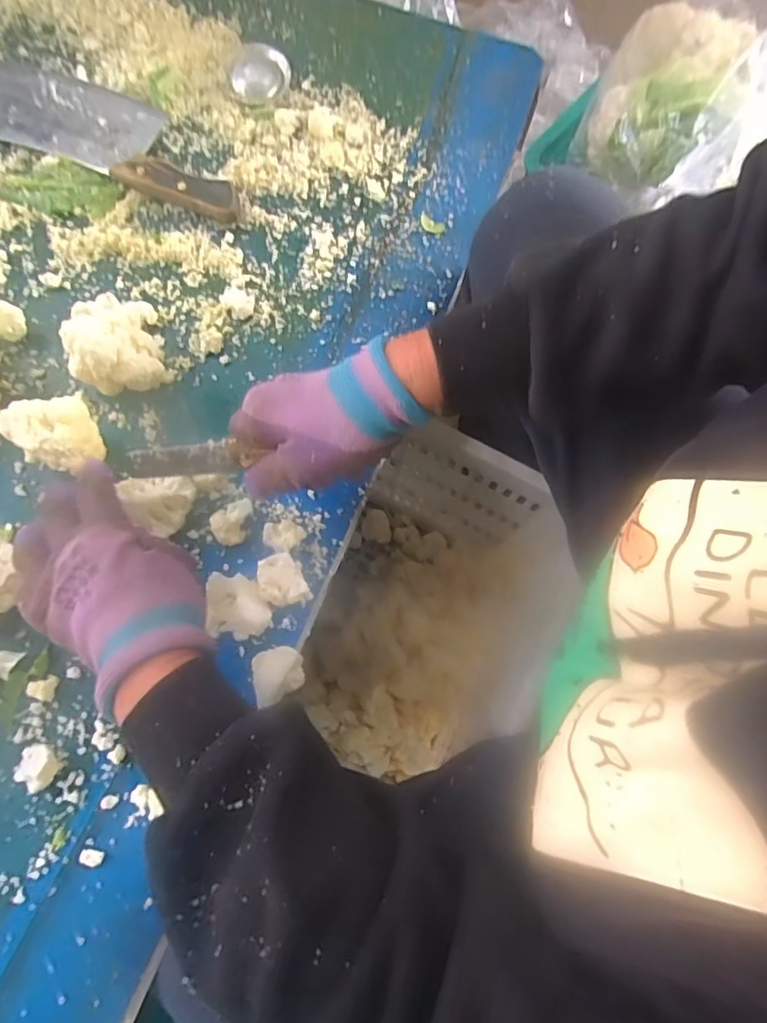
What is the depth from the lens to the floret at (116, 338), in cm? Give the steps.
Edges: (108, 292), (135, 391)
Real span parallel to the image plane ≈ 7.5 cm
Span in the image = √((135 − 108)² + (391 − 292)²) = 103 px
Focal length ≈ 540 px
Depth = focal length × real span ÷ span in the image = 540 × 7.5 ÷ 103 = 39.3 cm
